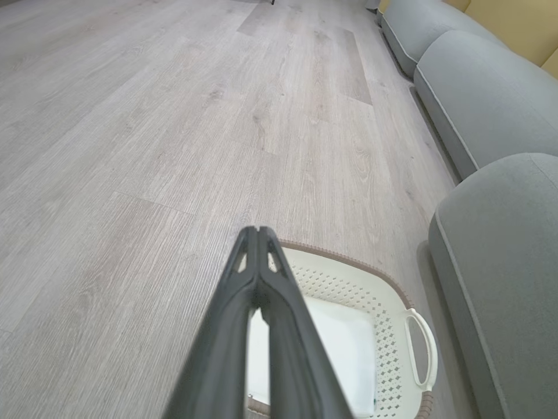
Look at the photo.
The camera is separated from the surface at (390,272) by 28.2 in.
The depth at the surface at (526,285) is 18.6 in.
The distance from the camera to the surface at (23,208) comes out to 20.6 in.
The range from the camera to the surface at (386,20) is 92.7 in.
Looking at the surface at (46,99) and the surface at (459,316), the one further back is the surface at (46,99).
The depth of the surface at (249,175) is 30.7 in.
